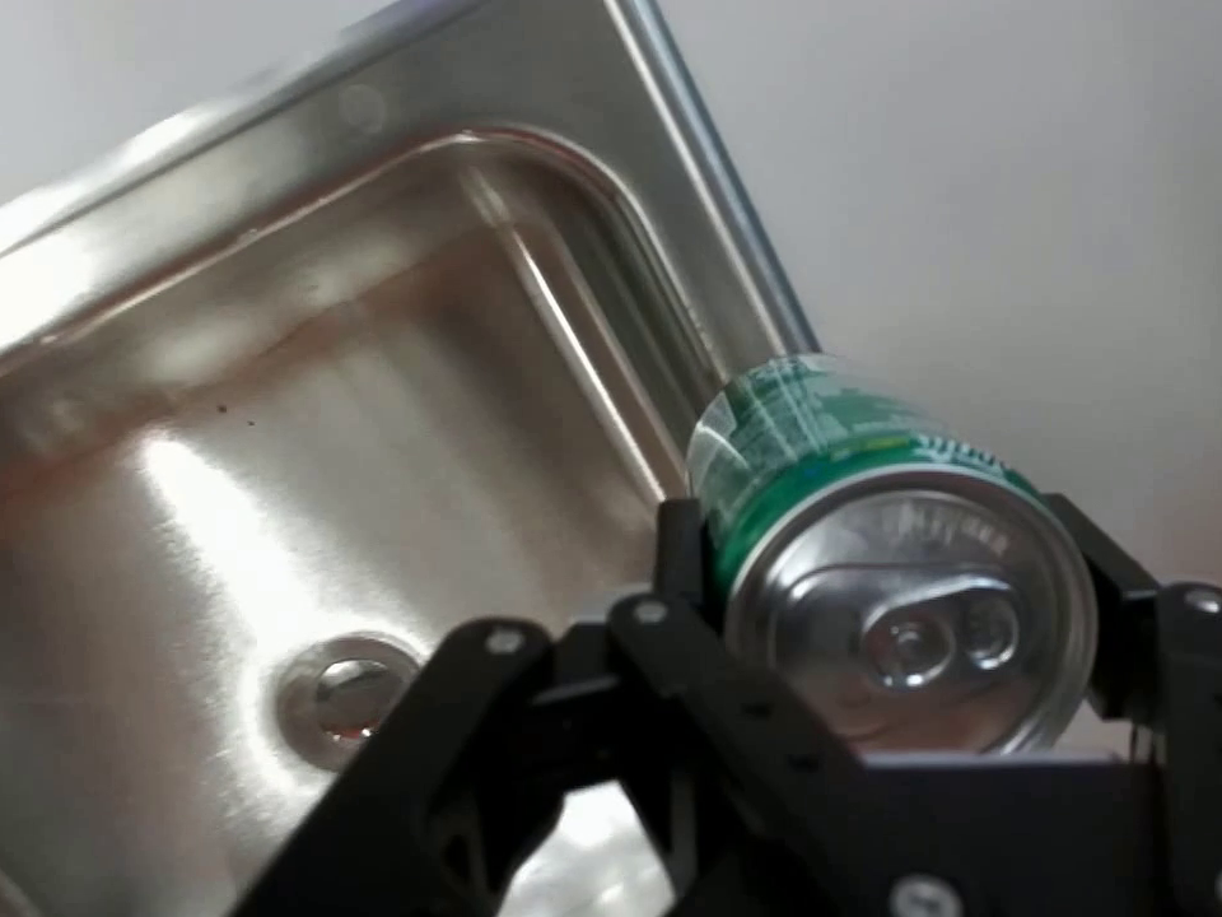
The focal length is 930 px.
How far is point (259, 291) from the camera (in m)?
0.27
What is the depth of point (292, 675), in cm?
30.5
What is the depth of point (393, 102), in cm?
25.9
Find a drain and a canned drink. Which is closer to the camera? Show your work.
Drain: pixel (343, 685), depth ≈ 30.8 cm
Canned drink: pixel (903, 581), depth ≈ 14.0 cm
Depths: 14.0 < 30.8
Closer: canned drink
